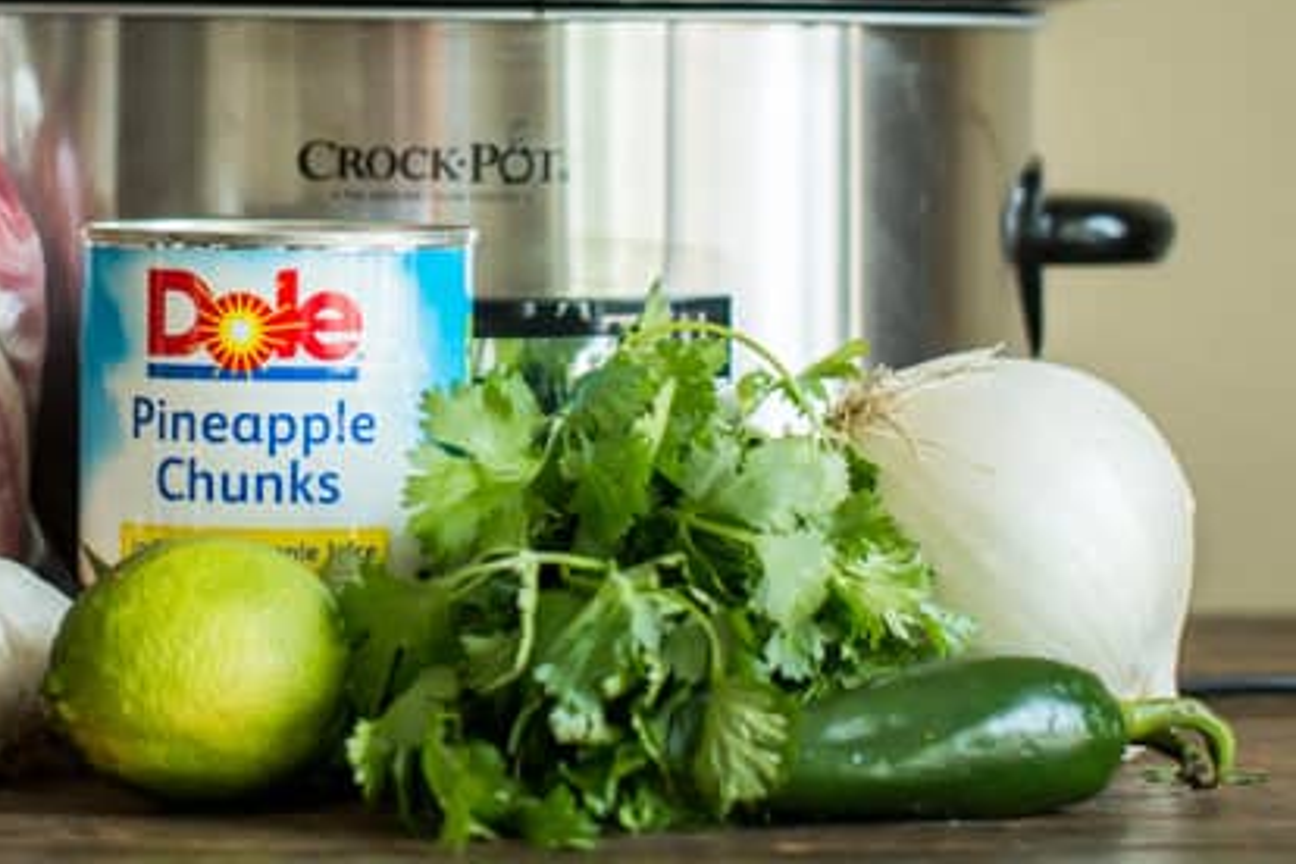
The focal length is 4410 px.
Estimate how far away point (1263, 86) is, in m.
1.30
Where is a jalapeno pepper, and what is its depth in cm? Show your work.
Position in the image: (981, 740)
Opposite edges: (793, 759), (1225, 727)
Size in the image = √((1225 - 793)² + (759 - 727)²) = 433 px
True size ≈ 9.1 cm
Distance from the camera = focal length × true size / size in the image = 4410 × 9.1 / 433 = 92.7 cm
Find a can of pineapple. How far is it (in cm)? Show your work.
Position in the image: (261, 380)
Opposite edges: (79, 458), (471, 289)
Size in the image = √((471 - 79)² + (458 - 289)²) = 427 px
True size ≈ 9.5 cm
Distance from the camera = focal length × true size / size in the image = 4410 × 9.5 / 427 = 98.1 cm
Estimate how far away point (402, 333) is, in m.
0.98
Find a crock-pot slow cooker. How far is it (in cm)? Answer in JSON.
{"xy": [480, 67], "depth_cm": 105.5}
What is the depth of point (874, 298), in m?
1.09
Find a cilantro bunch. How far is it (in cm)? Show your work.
Position in the image: (627, 593)
Opposite edges: (352, 762), (853, 449)
Size in the image = √((853 - 352)² + (762 - 449)²) = 591 px
True size ≈ 12.4 cm
Distance from the camera = focal length × true size / size in the image = 4410 × 12.4 / 591 = 92.5 cm
